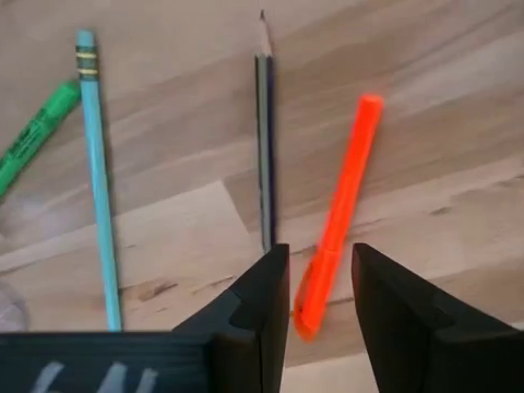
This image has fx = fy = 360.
[request] Suppose the frame were flipped horizontally; would the dark grey pencil-like stick seen at (264, 56) then be leftward of the teal-blue pencil seen at (86, 55)?
[reply] yes
[request] If the image were flipped so that up becomes down, which side of the dark grey pencil-like stick seen at (264, 56) would the teal-blue pencil seen at (86, 55) be on, left or right?
[reply] left
